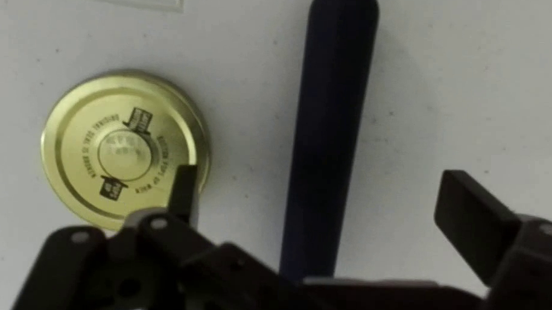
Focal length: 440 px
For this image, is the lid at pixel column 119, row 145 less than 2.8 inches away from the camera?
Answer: No
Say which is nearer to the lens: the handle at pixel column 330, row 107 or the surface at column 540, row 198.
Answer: The handle at pixel column 330, row 107 is closer.
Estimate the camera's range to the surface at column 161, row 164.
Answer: 17.2 centimetres from the camera.
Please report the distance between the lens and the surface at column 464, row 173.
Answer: Its depth is about 15.8 centimetres.
